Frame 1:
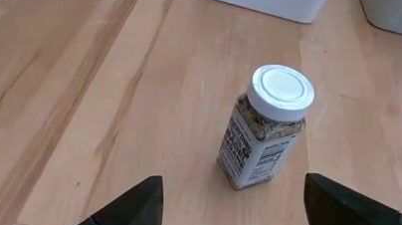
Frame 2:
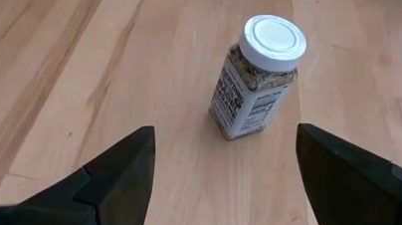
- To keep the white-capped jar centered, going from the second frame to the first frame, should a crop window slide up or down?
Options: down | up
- down
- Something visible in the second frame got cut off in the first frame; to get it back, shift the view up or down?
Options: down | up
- down
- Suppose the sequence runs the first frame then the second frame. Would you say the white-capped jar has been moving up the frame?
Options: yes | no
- yes
